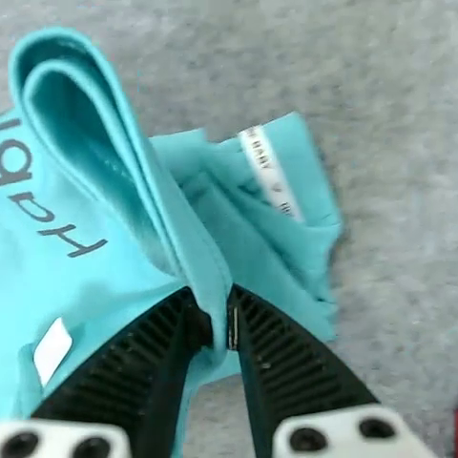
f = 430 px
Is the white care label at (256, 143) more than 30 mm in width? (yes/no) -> No.
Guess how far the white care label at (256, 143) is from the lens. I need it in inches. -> 8.5 in.
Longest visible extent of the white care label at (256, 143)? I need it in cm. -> 4.8 cm.
